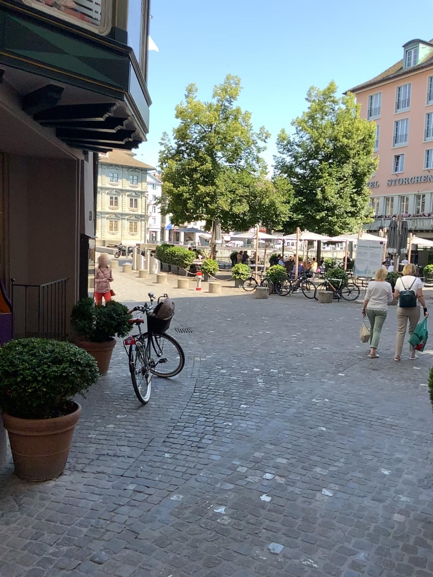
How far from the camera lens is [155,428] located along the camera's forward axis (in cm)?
464

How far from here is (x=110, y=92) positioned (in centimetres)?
432

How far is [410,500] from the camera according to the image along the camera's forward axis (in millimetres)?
3385

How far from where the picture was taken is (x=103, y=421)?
187 inches

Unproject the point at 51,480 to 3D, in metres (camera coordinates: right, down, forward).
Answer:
(-1.20, 1.40, 3.49)

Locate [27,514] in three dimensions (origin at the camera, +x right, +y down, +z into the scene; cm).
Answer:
(-121, 144, 305)

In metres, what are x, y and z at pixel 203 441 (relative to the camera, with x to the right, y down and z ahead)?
(-0.13, 1.40, 4.34)

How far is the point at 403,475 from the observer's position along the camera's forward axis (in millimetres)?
3773

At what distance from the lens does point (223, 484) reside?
353cm

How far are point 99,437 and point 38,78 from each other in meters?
3.10

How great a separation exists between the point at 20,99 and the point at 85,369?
2481 millimetres

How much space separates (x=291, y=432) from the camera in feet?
15.1

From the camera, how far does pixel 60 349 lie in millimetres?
3590

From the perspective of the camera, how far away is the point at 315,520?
3.08 m

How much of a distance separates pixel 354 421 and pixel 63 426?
2.97 meters

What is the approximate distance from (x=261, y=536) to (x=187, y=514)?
51 cm
